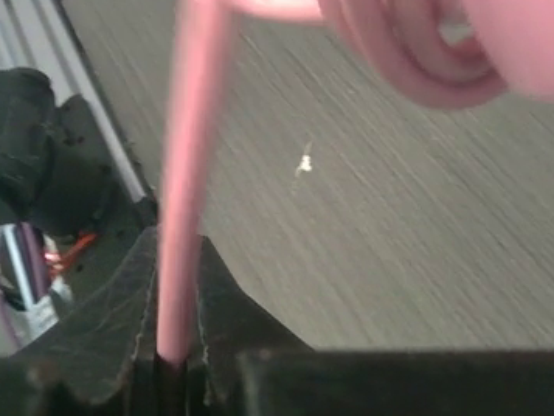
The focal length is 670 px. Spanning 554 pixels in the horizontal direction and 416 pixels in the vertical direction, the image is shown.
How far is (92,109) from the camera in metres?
0.53

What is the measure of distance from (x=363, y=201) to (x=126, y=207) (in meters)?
0.17

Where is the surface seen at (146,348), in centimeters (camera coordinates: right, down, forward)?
(-1.7, 1.8, 8.7)

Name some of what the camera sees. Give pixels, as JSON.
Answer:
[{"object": "pink cable", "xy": [196, 160]}]

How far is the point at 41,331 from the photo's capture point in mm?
477

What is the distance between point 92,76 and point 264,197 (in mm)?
220

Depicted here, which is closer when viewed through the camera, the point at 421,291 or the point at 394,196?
the point at 421,291

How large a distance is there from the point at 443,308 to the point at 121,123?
0.933ft

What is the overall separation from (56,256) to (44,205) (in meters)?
0.07

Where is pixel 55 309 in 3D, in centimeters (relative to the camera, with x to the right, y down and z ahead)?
(-15.9, 7.3, 46.8)

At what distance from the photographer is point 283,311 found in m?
0.40

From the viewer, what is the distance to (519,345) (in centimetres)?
33.7

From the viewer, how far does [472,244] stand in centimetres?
36.3

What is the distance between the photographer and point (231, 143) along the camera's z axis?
0.46 m

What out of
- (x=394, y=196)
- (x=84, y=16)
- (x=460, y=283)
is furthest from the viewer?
(x=84, y=16)

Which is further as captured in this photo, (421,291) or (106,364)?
(421,291)

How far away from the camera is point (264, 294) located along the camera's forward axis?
16.06 inches

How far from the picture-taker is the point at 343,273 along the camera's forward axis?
39.0cm
